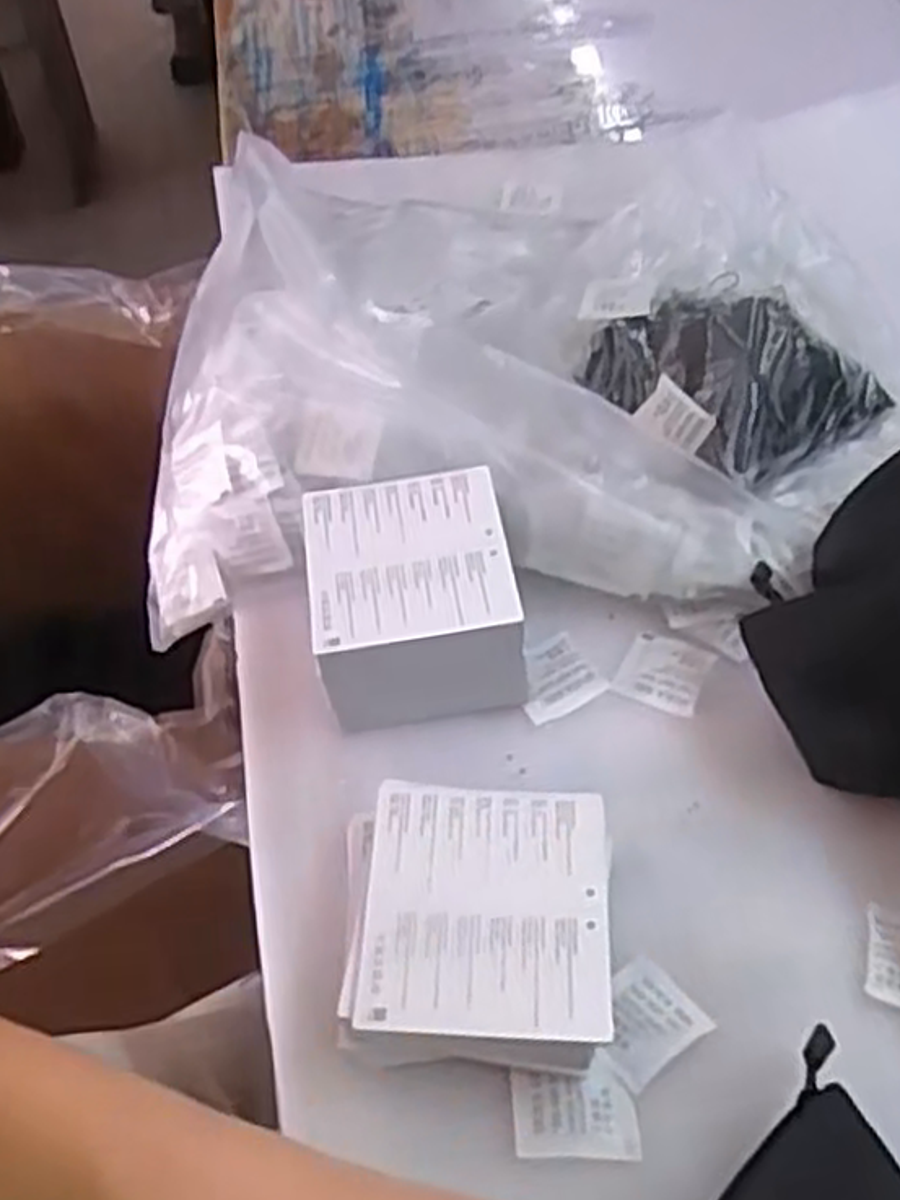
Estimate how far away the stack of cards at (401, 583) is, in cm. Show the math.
Edge pixels: (398, 479), (435, 720)
True span ≈ 11.4 cm
Apparent span = √((435 - 398)² + (720 - 479)²) = 244 px
Focal length ≈ 1140 px
Depth = focal length · true span / apparent span = 1140 · 11.4 / 244 = 53.3 cm
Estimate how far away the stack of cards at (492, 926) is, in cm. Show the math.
Edge pixels: (477, 790), (477, 1062)
True span ≈ 10.5 cm
Apparent span = 1062 - 790 = 272 px
Depth = focal length · true span / apparent span = 1140 · 10.5 / 272 = 44.0 cm
